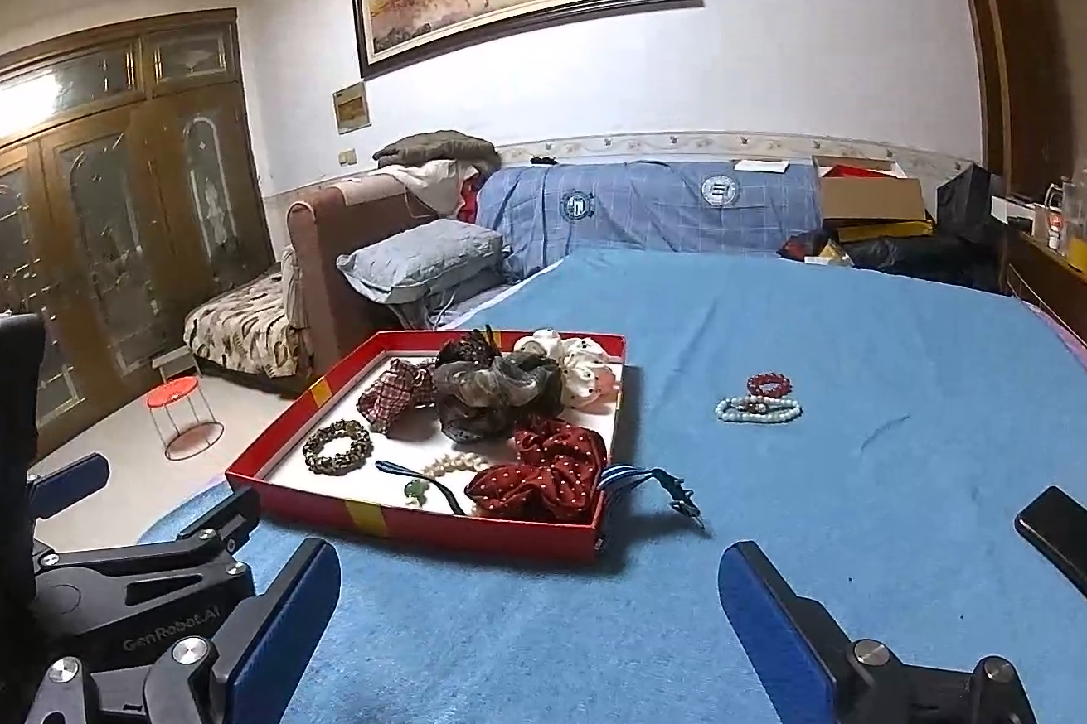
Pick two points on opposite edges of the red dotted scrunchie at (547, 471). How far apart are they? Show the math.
True size ≈ 6.7 cm
Edge pixels: (490, 467), (600, 474)
Apparent size = sqrt((600 - 490)^2 + (474 - 467)^2) = 110 px
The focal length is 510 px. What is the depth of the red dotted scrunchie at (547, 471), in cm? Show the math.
Depth = focal length * true size / apparent size = 510 * 6.7 / 110 = 31.1 cm
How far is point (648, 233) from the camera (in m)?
1.782
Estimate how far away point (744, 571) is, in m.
0.098
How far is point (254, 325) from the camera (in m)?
2.231
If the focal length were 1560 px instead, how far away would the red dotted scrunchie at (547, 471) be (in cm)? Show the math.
Depth = focal length * true size / apparent size = 1560 * 6.7 / 110 = 95.0 cm
